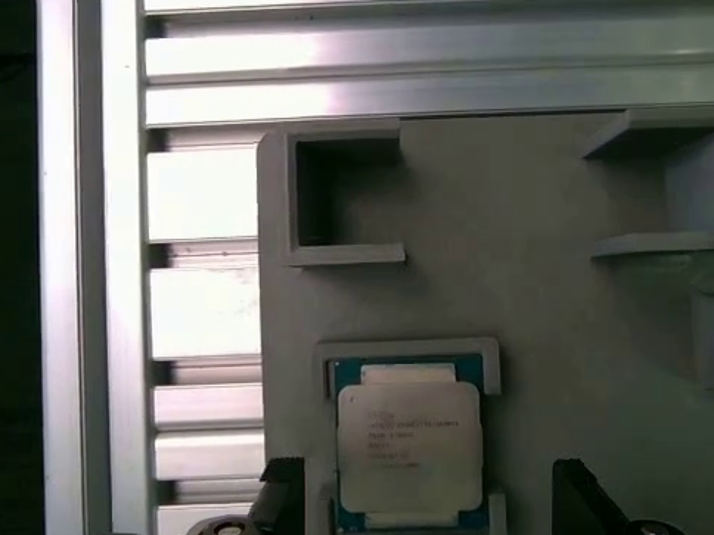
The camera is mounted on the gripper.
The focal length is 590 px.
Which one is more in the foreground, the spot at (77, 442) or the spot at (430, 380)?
The spot at (430, 380).
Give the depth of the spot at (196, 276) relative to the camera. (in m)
0.203 m.
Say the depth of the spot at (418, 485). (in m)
0.176 m.
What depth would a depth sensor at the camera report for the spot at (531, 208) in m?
0.189 m.
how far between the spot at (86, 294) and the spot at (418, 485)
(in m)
0.128 m.
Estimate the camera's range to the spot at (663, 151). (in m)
0.177 m.
